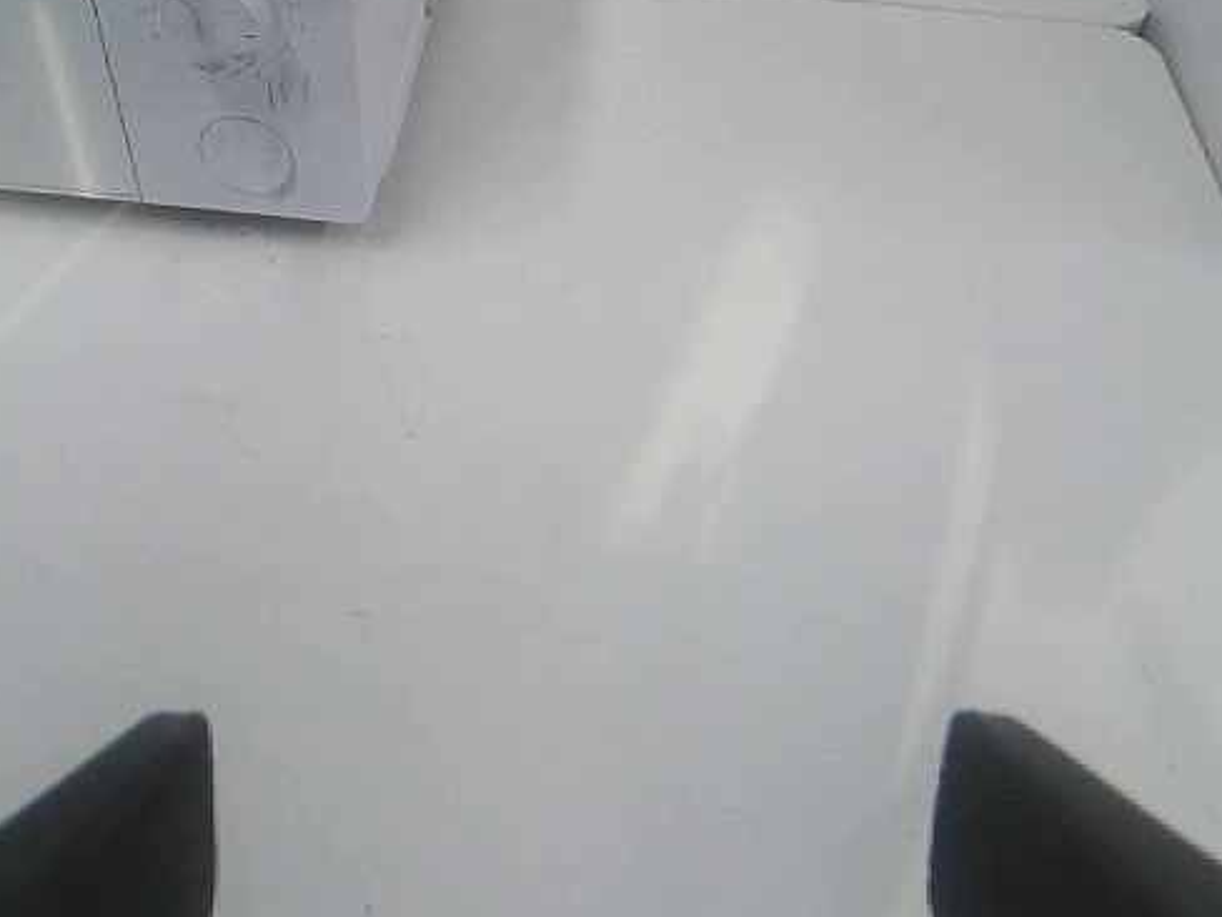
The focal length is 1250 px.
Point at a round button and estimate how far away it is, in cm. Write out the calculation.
Location: (249, 159)
Edge pixels: (204, 156), (291, 156)
Apparent span = 291 - 204 = 87 px
Actual span ≈ 3.5 cm
Distance = focal length × actual span / apparent span = 1250 × 3.5 / 87 = 50.3 cm
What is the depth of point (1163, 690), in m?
0.416
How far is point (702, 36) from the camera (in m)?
0.654
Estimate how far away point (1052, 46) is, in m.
0.674
